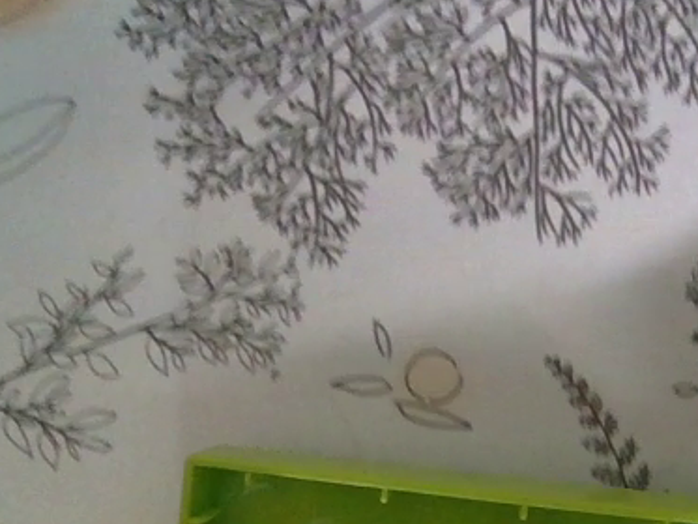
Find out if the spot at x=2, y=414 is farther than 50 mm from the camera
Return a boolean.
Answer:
True
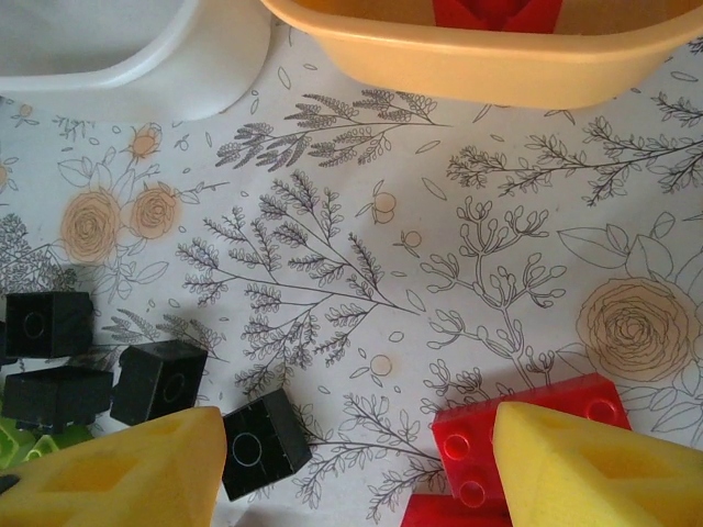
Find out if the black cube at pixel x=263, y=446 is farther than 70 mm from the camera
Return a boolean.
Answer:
True
